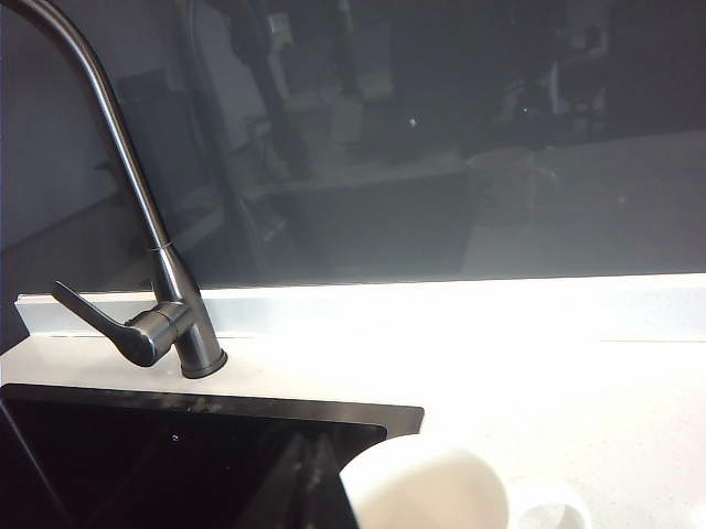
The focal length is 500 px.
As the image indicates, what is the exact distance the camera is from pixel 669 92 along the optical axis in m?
0.362

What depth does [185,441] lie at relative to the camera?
45.2 cm

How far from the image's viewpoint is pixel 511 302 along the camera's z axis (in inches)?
17.69

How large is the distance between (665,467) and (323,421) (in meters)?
0.243

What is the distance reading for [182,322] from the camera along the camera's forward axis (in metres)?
0.494

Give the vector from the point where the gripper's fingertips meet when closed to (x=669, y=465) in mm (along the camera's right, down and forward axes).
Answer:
(204, 90, 220)

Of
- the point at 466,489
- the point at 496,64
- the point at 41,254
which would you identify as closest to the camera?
the point at 466,489

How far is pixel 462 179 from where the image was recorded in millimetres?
436

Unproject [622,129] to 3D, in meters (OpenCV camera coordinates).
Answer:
(0.199, -0.101, 0.382)

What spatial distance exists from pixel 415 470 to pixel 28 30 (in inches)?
21.95

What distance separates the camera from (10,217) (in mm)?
639

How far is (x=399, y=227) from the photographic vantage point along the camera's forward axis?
47.6cm

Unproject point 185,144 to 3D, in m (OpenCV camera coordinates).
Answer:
(-0.176, -0.120, 0.510)

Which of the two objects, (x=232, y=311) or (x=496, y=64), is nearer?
(x=496, y=64)

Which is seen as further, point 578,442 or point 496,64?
point 496,64

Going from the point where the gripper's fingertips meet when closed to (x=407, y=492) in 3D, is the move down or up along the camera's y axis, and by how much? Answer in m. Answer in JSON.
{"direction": "down", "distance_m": 0.079}

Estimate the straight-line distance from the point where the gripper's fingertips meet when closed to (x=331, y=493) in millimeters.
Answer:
14

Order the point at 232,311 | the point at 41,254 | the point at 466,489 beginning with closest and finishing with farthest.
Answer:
1. the point at 466,489
2. the point at 232,311
3. the point at 41,254

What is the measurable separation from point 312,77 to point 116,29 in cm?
20.0

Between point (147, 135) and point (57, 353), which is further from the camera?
point (57, 353)

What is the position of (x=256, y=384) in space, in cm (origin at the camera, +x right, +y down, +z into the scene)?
(-10.1, 11.9, 49.4)

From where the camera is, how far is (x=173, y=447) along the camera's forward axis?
45.4 centimetres

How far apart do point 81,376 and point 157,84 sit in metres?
0.337

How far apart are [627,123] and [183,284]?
41.4 centimetres

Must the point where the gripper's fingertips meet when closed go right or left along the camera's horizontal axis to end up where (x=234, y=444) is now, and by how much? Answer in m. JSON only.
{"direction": "left", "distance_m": 0.097}

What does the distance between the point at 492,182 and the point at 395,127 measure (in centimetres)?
9.6

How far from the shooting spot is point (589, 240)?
424 mm
